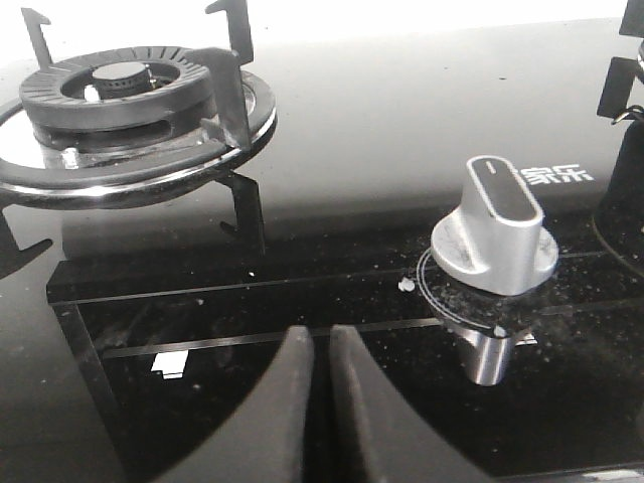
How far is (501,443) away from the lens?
0.13 meters

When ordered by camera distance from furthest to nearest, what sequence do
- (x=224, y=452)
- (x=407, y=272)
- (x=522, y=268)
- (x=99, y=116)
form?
(x=99, y=116)
(x=407, y=272)
(x=522, y=268)
(x=224, y=452)

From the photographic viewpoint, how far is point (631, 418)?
0.439ft

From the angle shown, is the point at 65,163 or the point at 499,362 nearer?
the point at 499,362

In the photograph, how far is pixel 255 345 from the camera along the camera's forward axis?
16.2 cm

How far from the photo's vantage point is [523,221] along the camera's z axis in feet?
0.48

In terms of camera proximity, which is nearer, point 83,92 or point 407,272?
point 407,272

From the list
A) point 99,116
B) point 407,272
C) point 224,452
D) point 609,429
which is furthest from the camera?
point 99,116

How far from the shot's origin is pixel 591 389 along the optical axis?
142 millimetres

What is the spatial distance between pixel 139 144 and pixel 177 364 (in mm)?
154

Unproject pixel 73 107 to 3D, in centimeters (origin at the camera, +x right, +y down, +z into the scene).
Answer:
(-13.1, -6.0, 26.3)

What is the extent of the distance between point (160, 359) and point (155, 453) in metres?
0.03

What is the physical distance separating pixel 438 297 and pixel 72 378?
0.12 meters

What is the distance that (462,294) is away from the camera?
0.17 meters

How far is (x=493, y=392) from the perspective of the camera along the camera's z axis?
142 mm

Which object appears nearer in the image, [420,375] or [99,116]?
[420,375]

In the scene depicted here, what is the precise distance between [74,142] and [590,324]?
0.26m

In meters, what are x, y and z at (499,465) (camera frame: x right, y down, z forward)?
(0.044, 0.061, 0.125)

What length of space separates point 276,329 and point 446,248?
66 mm

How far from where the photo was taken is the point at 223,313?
175 mm

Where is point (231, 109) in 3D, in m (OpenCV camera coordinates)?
(-0.045, -0.056, 0.247)

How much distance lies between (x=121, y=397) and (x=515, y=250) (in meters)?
0.13

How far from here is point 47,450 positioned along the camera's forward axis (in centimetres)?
13.6
